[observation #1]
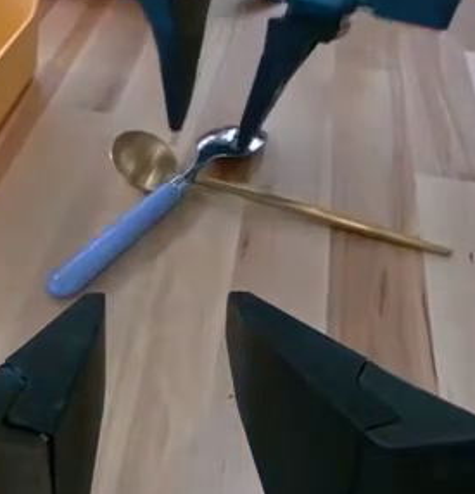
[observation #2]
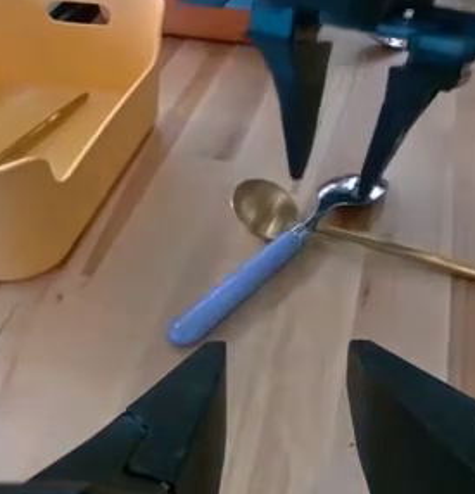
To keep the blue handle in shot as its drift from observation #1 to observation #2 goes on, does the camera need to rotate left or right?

right

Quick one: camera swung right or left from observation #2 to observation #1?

right

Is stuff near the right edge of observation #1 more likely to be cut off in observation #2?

yes

